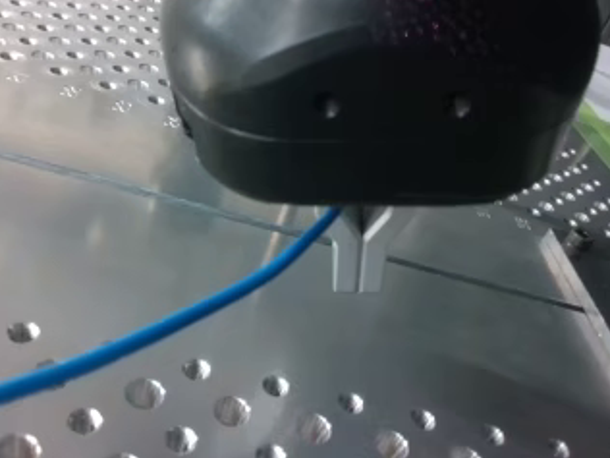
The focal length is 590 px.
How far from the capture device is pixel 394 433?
0.474 ft

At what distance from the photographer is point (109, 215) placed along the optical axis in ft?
0.59

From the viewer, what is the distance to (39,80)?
23.4 cm

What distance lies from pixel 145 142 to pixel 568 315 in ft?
0.56

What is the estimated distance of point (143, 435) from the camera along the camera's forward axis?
0.12 m

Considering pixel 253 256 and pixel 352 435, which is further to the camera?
pixel 253 256

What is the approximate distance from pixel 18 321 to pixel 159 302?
0.03 m

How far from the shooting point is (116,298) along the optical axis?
0.15 m

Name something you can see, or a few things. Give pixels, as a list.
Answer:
- blue cable (139, 337)

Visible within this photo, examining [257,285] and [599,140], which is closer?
[257,285]

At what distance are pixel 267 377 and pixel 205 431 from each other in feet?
0.08

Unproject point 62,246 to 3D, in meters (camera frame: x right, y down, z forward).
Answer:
(-0.067, 0.005, 0.163)

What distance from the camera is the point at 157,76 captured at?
0.27 metres

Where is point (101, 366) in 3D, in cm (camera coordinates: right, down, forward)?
(-4.5, 3.1, 13.1)

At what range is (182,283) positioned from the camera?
0.17 metres

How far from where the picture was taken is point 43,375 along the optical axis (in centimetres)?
12.5

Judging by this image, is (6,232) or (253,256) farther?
(253,256)

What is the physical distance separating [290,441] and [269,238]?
0.254 feet
